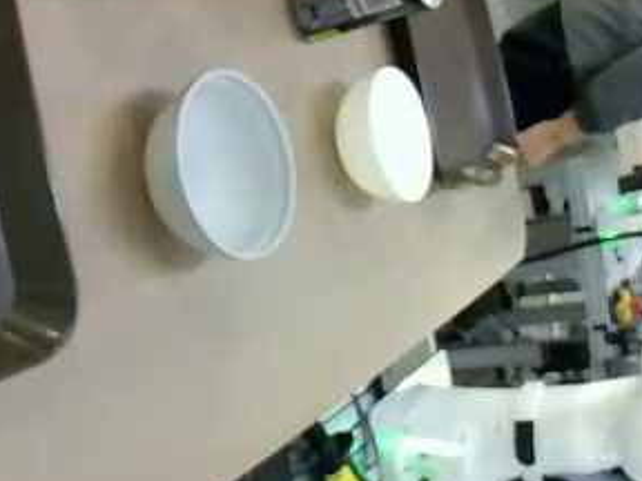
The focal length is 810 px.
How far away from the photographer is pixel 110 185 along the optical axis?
0.454 metres

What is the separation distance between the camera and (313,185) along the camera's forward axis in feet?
2.110

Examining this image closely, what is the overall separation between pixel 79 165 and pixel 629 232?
200.4 centimetres

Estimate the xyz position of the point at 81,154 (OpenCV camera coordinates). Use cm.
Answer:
(-13.4, -4.9, 43.9)

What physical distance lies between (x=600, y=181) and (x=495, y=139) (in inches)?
56.61

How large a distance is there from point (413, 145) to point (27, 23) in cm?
37.1

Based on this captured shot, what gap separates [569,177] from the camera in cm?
225.1

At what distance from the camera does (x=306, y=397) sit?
0.597 meters

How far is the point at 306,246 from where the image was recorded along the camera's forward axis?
0.627 metres

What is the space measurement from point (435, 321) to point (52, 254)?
482mm

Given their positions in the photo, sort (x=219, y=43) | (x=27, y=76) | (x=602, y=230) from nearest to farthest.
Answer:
1. (x=27, y=76)
2. (x=219, y=43)
3. (x=602, y=230)

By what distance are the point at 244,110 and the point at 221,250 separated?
4.08 inches

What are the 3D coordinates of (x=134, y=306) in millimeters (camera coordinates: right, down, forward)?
(-108, 39, 463)

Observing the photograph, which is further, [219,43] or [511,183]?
[511,183]

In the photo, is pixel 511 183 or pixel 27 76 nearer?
pixel 27 76

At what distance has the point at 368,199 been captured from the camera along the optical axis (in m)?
0.711

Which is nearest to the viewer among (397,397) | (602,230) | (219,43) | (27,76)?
(27,76)

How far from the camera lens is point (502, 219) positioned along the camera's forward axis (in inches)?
38.94

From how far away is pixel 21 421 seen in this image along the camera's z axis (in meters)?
0.387

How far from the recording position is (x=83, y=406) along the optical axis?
423mm

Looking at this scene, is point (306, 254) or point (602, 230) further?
point (602, 230)

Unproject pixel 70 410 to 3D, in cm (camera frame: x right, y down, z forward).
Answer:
(-13.4, 9.3, 41.5)

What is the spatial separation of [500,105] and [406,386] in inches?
14.37
